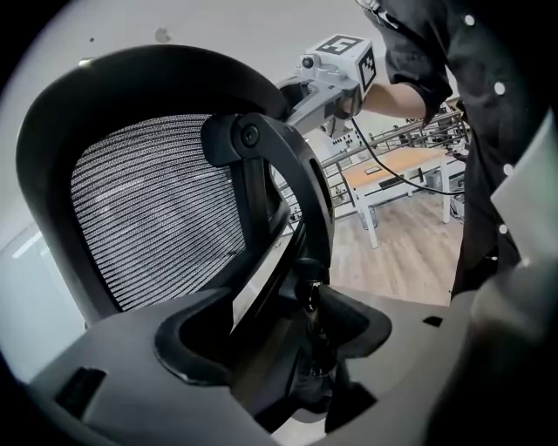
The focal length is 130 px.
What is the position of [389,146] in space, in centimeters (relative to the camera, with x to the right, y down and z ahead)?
(481.6, -335.6, 431.7)

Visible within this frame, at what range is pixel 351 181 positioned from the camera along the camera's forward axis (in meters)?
1.129

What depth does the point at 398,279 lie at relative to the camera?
761 millimetres

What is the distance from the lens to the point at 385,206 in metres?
1.641

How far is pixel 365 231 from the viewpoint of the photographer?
145.9 cm

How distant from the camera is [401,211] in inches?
52.96

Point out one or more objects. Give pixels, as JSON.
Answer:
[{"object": "black support strut", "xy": [312, 202]}]

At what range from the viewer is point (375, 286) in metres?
0.840

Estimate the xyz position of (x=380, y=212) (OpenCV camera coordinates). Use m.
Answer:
(1.424, -0.148, 1.596)

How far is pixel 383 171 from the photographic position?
908mm

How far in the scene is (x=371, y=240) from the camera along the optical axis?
1.156 meters
